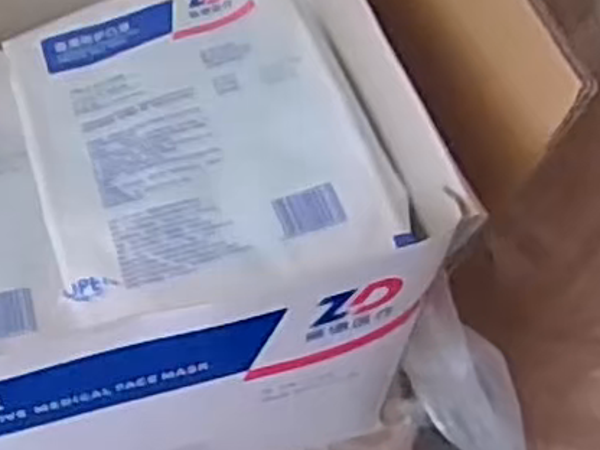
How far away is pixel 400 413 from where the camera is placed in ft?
1.617

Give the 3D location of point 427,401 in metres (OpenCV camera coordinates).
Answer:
(0.060, 0.087, 0.465)

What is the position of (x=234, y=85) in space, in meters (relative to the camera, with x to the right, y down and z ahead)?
(-0.029, -0.056, 0.393)

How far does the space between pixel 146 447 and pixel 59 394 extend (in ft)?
0.240

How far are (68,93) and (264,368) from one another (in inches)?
5.80

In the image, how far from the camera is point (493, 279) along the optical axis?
2.061 feet

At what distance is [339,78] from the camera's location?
1.296 ft

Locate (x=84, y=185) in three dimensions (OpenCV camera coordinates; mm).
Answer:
(-87, -15, 368)

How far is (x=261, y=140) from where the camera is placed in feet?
1.238

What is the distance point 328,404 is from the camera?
41.0cm

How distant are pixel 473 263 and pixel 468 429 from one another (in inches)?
7.38

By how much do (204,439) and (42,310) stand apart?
0.331 feet

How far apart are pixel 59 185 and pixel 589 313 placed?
358mm

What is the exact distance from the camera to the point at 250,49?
1.321 ft

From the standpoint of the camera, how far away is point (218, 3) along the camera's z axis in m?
0.422

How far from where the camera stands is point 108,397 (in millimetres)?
330

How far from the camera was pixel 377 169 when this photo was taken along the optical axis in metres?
0.370

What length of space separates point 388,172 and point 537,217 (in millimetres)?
272
